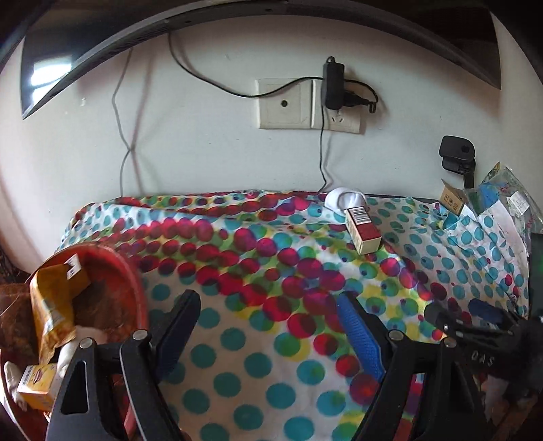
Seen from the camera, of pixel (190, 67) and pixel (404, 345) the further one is pixel (190, 67).
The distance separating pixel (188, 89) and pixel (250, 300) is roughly 332 mm.
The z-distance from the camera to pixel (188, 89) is 265 mm.
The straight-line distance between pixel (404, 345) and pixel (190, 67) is 403 mm.
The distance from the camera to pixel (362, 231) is 244 mm.
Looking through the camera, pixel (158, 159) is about 345 mm away.
